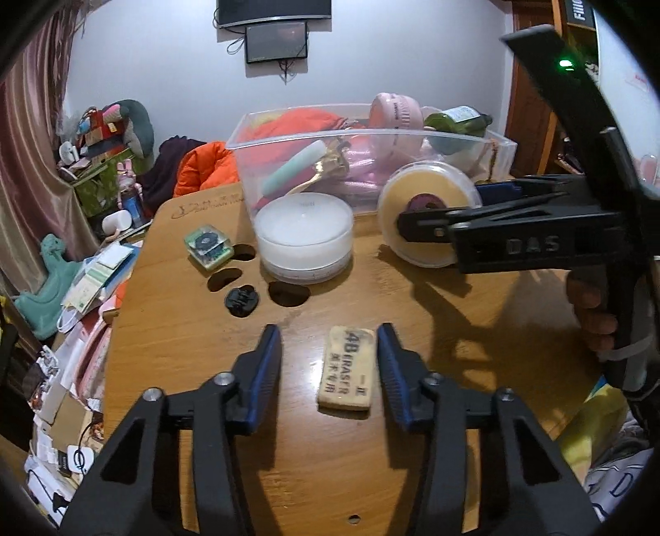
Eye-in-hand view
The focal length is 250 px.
I'd like the distance from the camera to the point at (410, 170). I need it in cm. Number only.
13.6
I'd like the distance from the camera to the point at (122, 179). I need it in cm. Number only.
73.6
I'd like the distance from the camera to the point at (509, 283). I need it in cm. Number only.
15.3
I'd like the distance from the camera to the point at (176, 425). I need it in cm. Number only.
6.2
